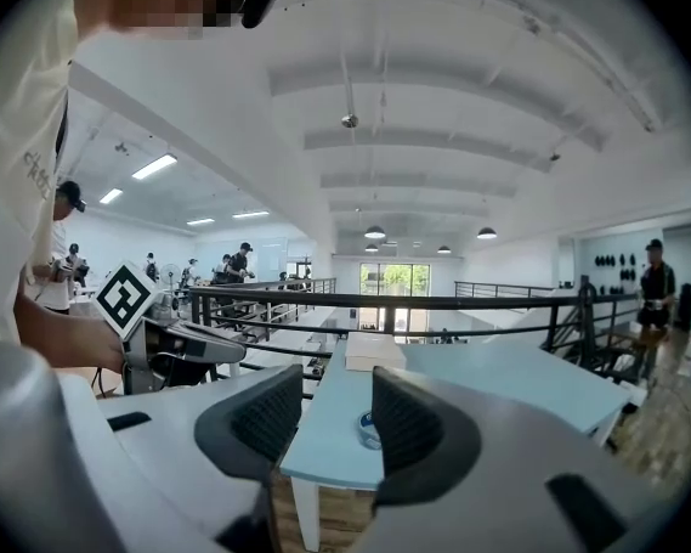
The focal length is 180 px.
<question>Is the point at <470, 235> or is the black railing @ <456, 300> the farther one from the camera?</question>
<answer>Looks like the point at <470, 235>.</answer>
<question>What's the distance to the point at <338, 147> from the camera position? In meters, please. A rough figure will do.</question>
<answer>The camera is 3.33 meters from the point at <338, 147>.</answer>
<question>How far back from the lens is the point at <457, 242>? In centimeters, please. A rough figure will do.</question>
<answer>626 centimeters from the camera.</answer>
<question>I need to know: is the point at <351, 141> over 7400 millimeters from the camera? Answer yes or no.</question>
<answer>No.</answer>
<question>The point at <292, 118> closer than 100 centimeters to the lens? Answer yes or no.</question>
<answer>No.</answer>
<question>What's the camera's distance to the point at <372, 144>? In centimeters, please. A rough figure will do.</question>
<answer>The point at <372, 144> sits about 307 centimeters away.</answer>
